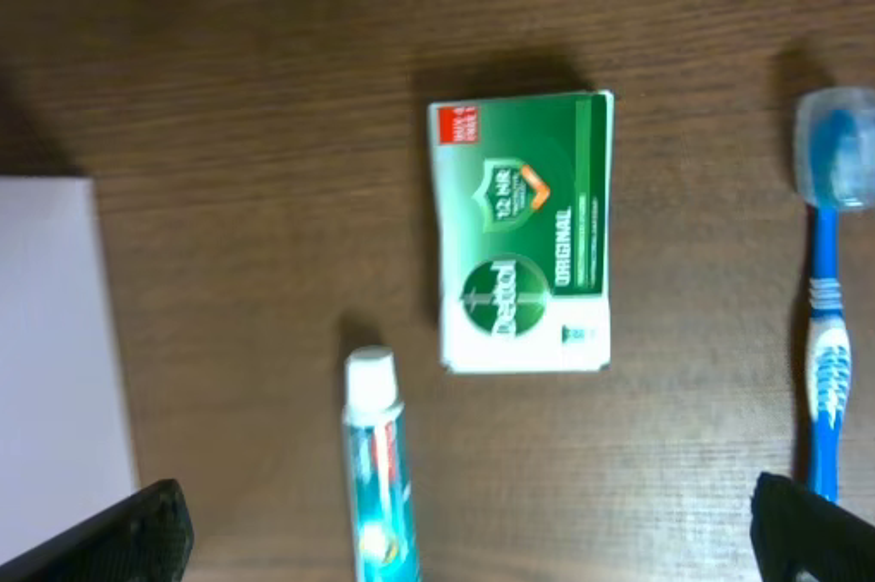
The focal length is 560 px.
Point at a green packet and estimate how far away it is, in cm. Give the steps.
Position in the image: (520, 148)
Edges: (520, 98), (527, 371)
Size in the image = √((527 - 520)² + (371 - 98)²) = 273 px
Actual size ≈ 8.7 cm
Distance = focal length · actual size / size in the image = 560 · 8.7 / 273 = 17.8 cm
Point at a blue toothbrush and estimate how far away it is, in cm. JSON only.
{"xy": [841, 145], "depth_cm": 16.9}
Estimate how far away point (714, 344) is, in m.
0.207
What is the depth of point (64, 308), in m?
0.202
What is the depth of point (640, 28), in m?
0.187
